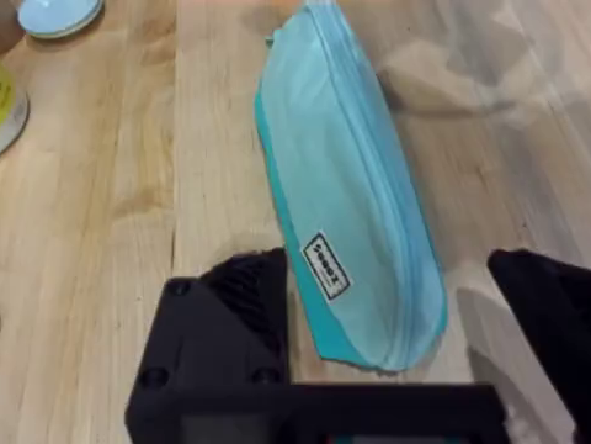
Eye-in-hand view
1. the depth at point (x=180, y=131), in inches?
~14in
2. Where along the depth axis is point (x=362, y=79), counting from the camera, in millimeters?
~240mm
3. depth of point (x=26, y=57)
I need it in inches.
~16in
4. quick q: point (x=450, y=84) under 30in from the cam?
yes
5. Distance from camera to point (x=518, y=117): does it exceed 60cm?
no
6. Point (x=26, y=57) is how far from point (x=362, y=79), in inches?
~13in
